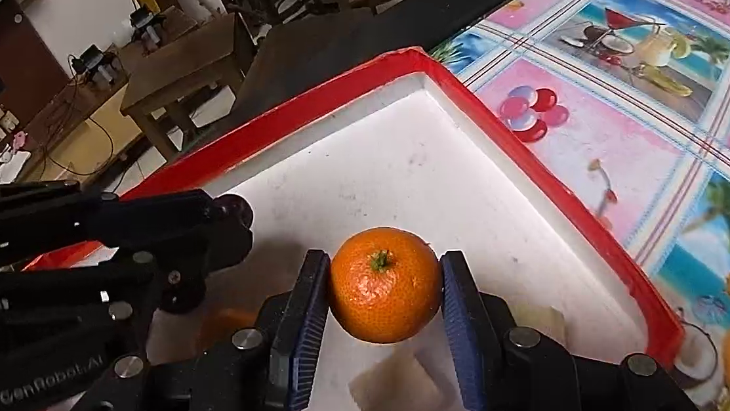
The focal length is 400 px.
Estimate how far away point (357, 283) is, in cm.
10.5
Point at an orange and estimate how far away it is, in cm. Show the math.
Location: (384, 270)
Edges: (386, 227), (386, 343)
Apparent size = 343 - 227 = 116 px
Real size ≈ 3.3 cm
Distance = focal length · real size / apparent size = 400 · 3.3 / 116 = 11.4 cm
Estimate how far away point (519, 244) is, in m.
0.17
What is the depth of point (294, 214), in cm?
20.4
